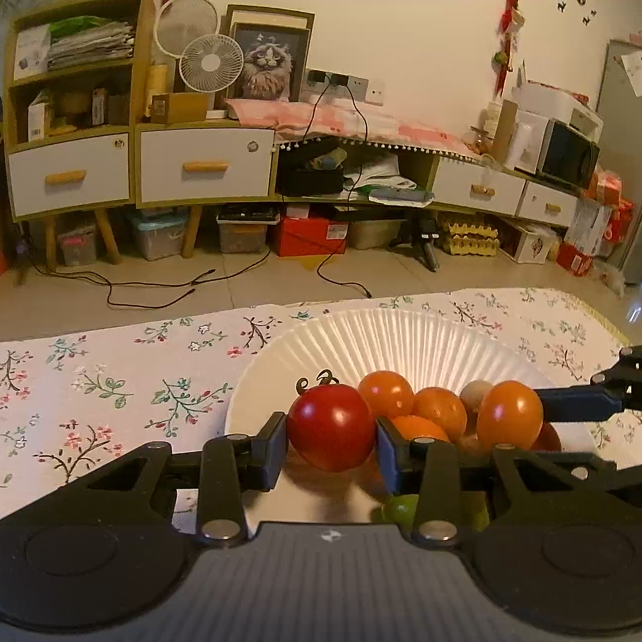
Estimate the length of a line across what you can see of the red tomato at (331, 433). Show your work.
Actual size ≈ 3.6 cm
Edge pixels: (331, 384), (331, 472)
Size in pixels = 472 − 384 = 88 px
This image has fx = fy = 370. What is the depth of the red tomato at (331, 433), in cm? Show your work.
Depth = focal length × actual size ÷ size in pixels = 370 × 3.6 ÷ 88 = 15.1 cm
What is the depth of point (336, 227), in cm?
111.9
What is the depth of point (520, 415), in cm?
14.4
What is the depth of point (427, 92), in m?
1.159
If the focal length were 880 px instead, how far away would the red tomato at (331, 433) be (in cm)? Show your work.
Depth = focal length × actual size ÷ size in pixels = 880 × 3.6 ÷ 88 = 36.0 cm
